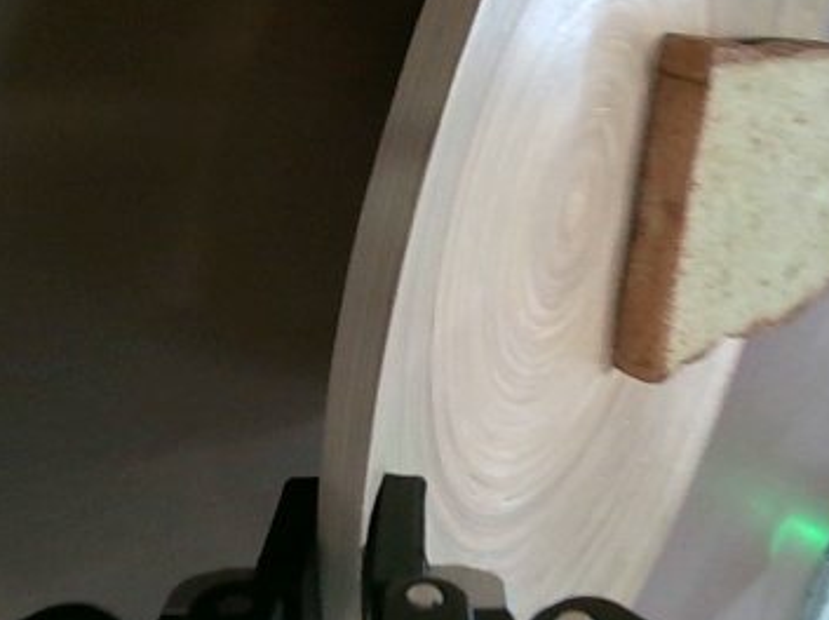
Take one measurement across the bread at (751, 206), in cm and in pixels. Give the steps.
Physical span ~ 10.2 cm
Edges: (731, 336), (779, 37)
Apparent span = sqrt((779 - 731)**2 + (336 - 37)**2) = 303 px
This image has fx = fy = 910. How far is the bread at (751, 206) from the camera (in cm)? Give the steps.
Depth = focal length * physical span / apparent span = 910 * 10.2 / 303 = 30.6 cm
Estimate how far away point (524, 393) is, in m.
0.256
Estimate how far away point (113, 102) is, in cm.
16.6
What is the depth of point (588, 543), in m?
0.310
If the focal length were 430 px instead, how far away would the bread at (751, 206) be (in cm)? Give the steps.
Depth = focal length * physical span / apparent span = 430 * 10.2 / 303 = 14.5 cm
